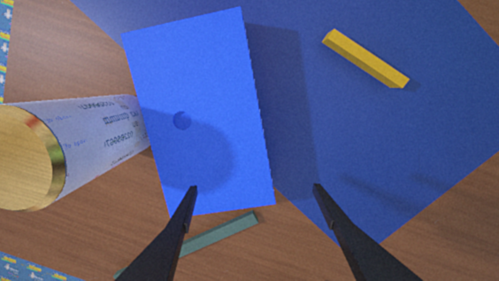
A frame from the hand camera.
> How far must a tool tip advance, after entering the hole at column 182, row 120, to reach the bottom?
4 mm
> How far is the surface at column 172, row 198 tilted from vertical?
90°
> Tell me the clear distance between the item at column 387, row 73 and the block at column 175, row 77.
73 mm
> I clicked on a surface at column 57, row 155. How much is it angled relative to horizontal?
46°
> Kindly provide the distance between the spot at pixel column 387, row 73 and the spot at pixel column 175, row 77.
192 mm
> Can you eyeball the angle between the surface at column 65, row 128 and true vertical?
0°
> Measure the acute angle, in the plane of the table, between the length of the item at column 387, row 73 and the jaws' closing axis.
32°
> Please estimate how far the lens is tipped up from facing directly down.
16°
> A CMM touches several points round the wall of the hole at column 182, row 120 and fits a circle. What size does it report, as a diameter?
17 mm
